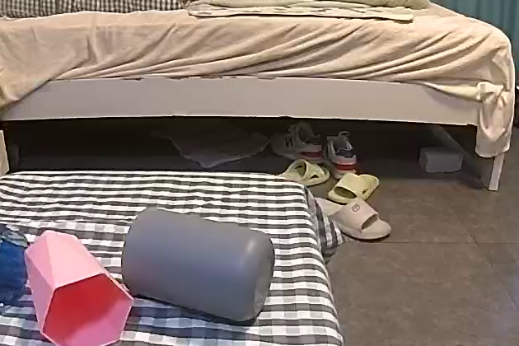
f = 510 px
(1) Which side of the pink cup at column 77, row 296, left or right as the camera sees it, would you poke so that it slides closer to the grey cup at column 201, row 265?
[A] left [B] right
Solution: [A] left
(2) After a left-right flip of the image, is the grey cup at column 201, row 265 to the right or left of the pink cup at column 77, row 296?
[A] right [B] left
Solution: [B] left
